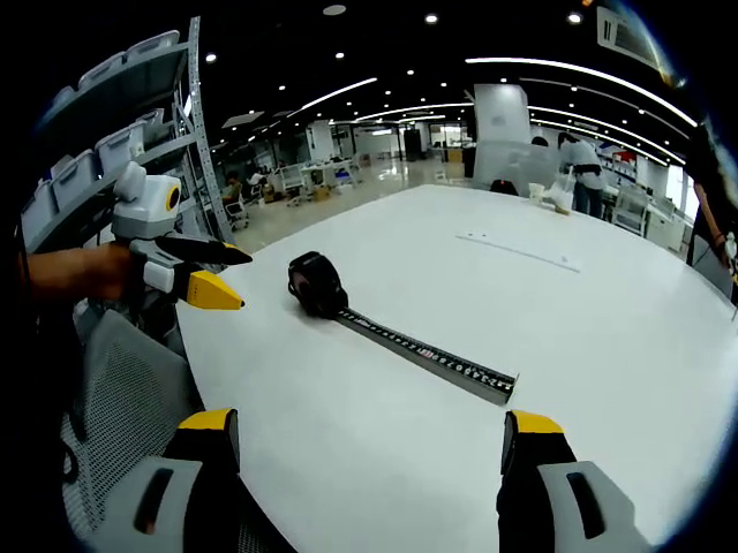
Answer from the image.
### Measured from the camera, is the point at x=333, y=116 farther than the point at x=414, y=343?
Yes

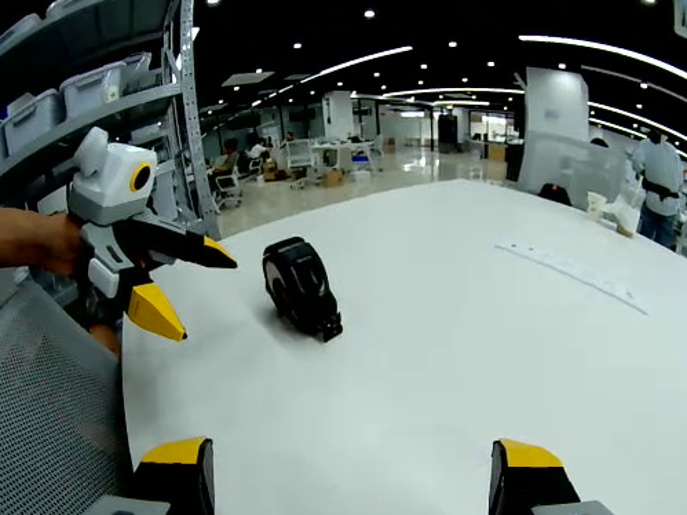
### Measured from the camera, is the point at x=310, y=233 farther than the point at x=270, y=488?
Yes

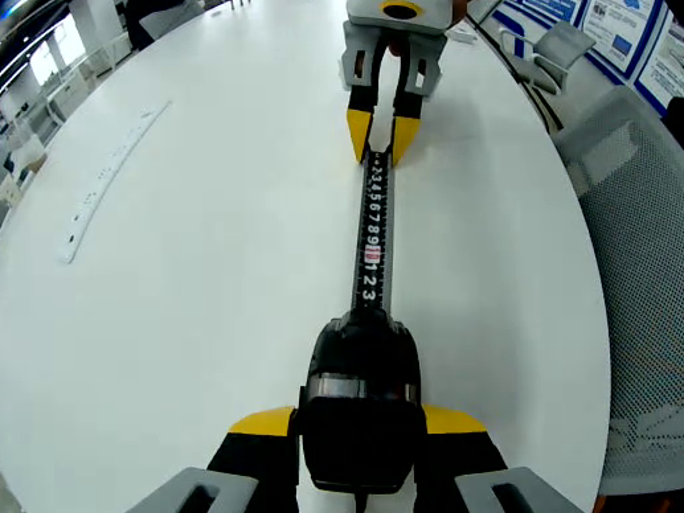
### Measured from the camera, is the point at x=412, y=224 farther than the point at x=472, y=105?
No

